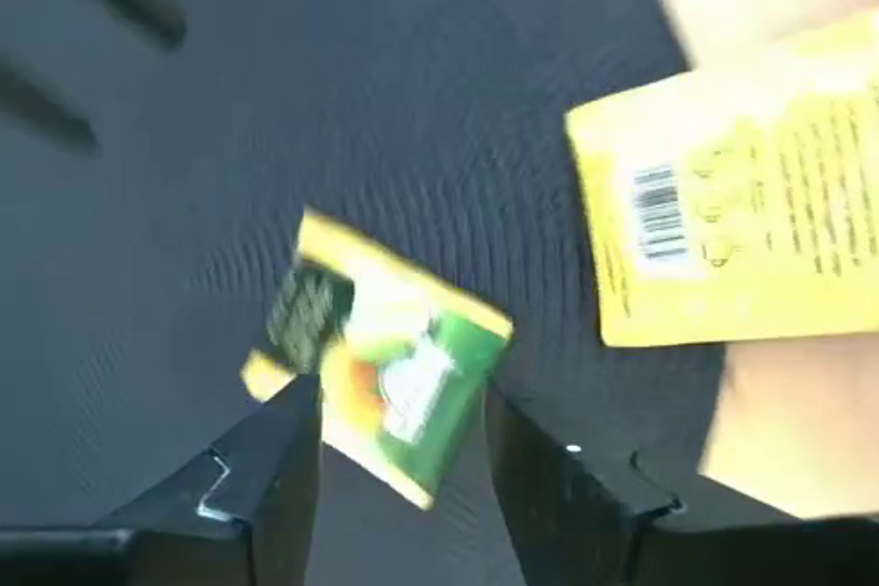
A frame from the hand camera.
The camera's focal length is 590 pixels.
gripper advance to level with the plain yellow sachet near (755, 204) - 1.3 inches
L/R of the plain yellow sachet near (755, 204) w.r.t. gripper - right
